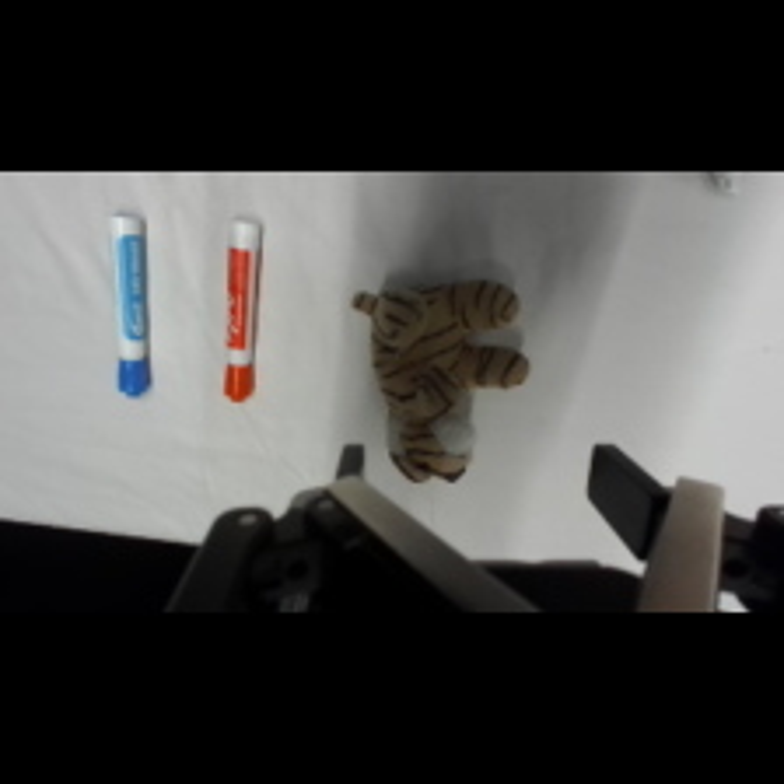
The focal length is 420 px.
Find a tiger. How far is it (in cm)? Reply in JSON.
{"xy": [439, 376], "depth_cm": 25.3}
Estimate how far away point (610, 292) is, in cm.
27.9
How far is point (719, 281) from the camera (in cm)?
27.4
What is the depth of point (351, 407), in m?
0.31
